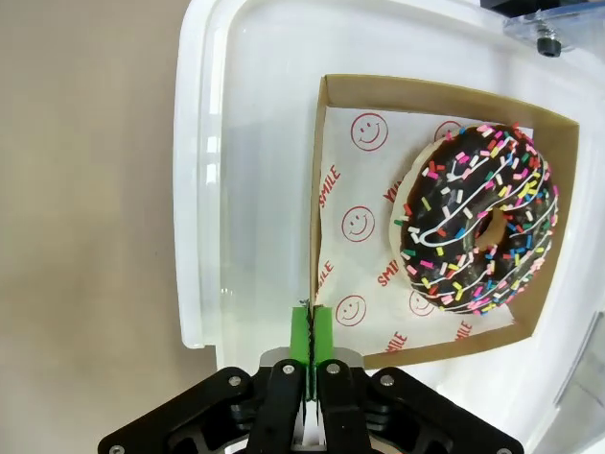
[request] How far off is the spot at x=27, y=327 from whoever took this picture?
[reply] The camera is 16.4 cm from the spot at x=27, y=327.
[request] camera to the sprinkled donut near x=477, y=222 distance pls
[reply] It's 13.5 cm away.
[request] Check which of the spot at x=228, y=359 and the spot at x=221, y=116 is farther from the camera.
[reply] It's the spot at x=228, y=359.
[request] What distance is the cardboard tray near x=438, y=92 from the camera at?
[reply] That's 13.2 cm.
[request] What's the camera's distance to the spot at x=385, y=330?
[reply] Looks like 18.1 cm.
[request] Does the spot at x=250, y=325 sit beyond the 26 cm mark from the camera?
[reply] no
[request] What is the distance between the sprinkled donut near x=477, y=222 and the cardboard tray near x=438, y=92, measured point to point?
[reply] It's about 5.7 cm.
